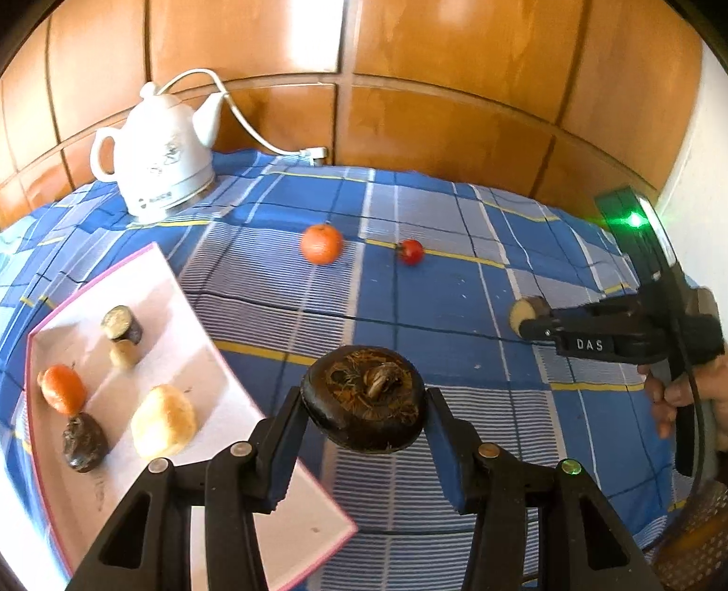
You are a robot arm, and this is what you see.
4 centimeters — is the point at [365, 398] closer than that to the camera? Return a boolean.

false

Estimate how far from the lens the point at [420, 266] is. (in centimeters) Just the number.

29.4

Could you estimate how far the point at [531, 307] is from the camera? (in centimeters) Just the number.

22.5

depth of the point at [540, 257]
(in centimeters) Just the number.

33.9

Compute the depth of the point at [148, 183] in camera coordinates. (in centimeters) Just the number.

28.2

